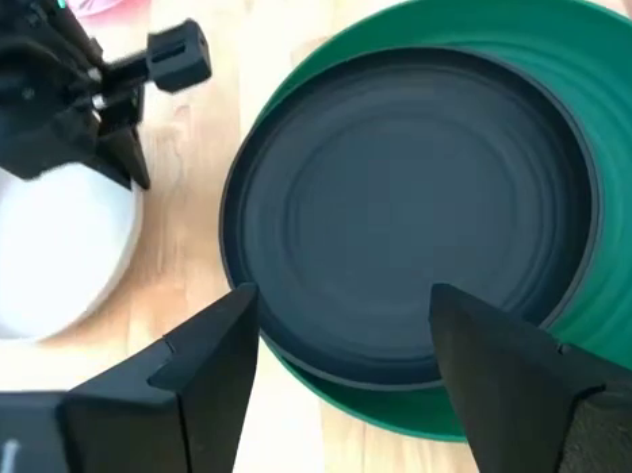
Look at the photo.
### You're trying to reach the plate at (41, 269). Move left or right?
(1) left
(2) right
(1) left

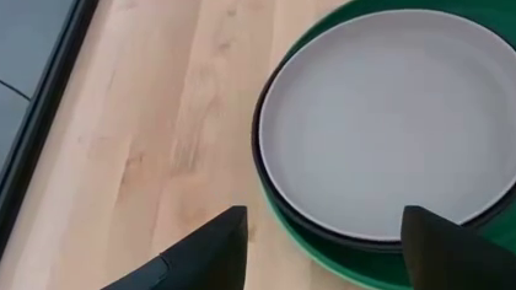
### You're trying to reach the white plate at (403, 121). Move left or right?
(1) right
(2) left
(1) right

